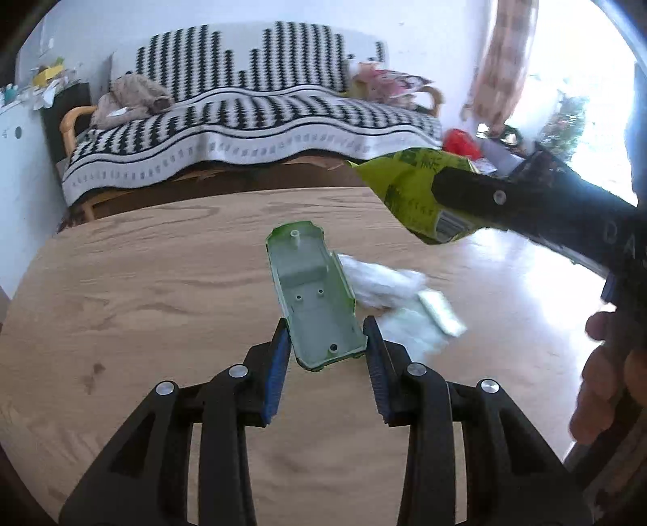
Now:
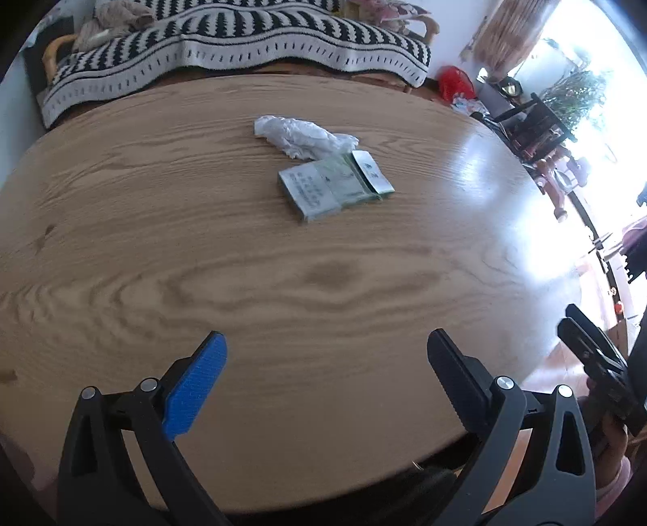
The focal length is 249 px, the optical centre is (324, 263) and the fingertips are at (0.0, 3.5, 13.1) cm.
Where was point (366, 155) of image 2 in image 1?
[437, 296]
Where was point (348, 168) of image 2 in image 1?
[425, 316]
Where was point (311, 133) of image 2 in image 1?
[385, 280]
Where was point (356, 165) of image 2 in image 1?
[430, 309]
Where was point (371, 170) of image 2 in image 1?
[444, 312]
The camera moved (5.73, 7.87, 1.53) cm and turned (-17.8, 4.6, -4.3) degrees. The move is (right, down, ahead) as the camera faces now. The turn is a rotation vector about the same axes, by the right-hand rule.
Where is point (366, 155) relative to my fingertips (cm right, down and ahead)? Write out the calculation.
Same point in image 1: (437, 296)
Lens distortion: too large to triangulate
Depth ≈ 24.5 cm
Right of the camera ≈ 4.4 cm
Down from the camera ≈ -11.5 cm
Offset = (right, down, depth) - fingertips = (4.4, -11.5, 24.5) - (0.0, 3.5, 13.1) = (4.4, -15.0, 11.4) cm
Would the fingertips close on that exact spot? no
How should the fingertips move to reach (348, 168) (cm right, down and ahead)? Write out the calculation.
Same point in image 1: (425, 316)
Lens distortion: too large to triangulate
Depth ≈ 23.3 cm
Right of the camera ≈ 2.3 cm
Down from the camera ≈ -9.3 cm
Offset = (right, down, depth) - fingertips = (2.3, -9.3, 23.3) - (0.0, 3.5, 13.1) = (2.3, -12.8, 10.2) cm
Would the fingertips close on that exact spot? no
